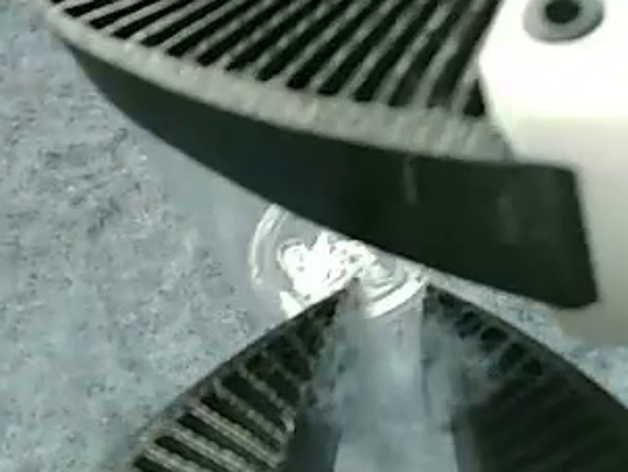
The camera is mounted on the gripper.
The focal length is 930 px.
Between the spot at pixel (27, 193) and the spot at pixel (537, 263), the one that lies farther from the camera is the spot at pixel (27, 193).
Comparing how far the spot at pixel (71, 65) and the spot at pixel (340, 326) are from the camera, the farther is the spot at pixel (71, 65).
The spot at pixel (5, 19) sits 269 millimeters from the camera.
